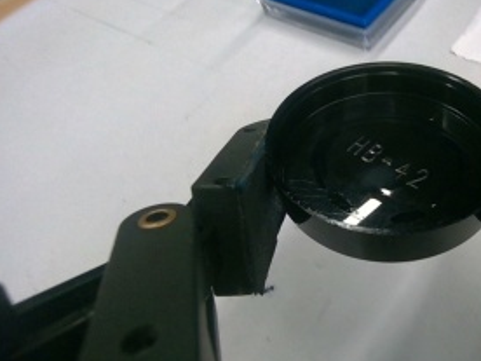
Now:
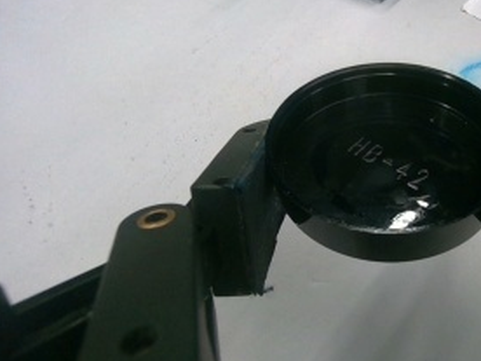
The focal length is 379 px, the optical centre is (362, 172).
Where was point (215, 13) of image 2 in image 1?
[206, 74]
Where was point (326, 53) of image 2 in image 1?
hidden
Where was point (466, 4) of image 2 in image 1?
[454, 45]
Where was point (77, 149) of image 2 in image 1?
[78, 230]
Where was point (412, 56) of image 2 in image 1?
hidden
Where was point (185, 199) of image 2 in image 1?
hidden
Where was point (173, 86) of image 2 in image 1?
[168, 156]
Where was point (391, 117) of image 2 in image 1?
moved
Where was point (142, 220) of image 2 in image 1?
on the gripper
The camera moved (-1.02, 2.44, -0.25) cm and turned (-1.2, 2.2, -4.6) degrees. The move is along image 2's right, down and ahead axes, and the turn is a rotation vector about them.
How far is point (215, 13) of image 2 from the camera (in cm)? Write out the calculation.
Same point in image 1: (206, 74)
Lens distortion: small
Corrected for the turn = (206, 74) rotated by (1.2, -2.2, 4.6) degrees = (197, 51)
Disparity in y = 51 - 13 = 38 px
Pixels from centre = 51 - 172 = -121 px
Depth = (focal length * move down - pixels from centre * move ahead) / disparity = (379 * 2.44 - (-121) * (-0.25)) / 38 = (924.76 - 30.25) / 38 = 894.51 / 38 = 23.5 cm
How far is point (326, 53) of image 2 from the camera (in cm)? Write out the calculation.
Same point in image 1: hidden, so can't triangulate
Estimated depth ~ 20.4 cm
